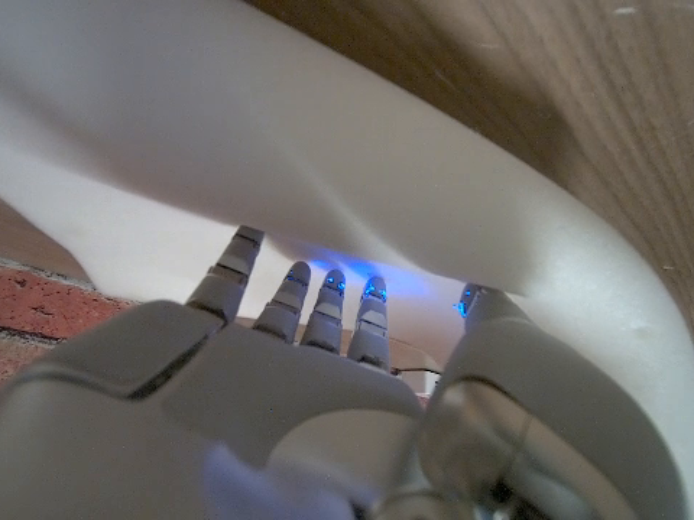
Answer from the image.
Prompt: I'd like the distance from the camera to point (479, 129).
Response: ~13.8 cm.

Prompt: If you measured straight from point (479, 129) to point (57, 322) with a ruler, what would you get?
Response: ~47.8 cm.

Prompt: How far from the camera would you say point (486, 106) is?
Response: ~12.8 cm.

Prompt: Camera distance of point (55, 291)?
Response: ~38.2 cm.

Prompt: Is the camera closer to point (57, 322) than to point (414, 46)?
Response: No.

Prompt: If you measured straight from point (55, 291) to point (318, 75) with a ruler, what would you get?
Response: ~44.8 cm.

Prompt: For this image, determine the depth of point (473, 29).
Response: ~10.5 cm.

Prompt: What's the z-distance of point (318, 75) from the camera?
Response: ~9.9 cm.

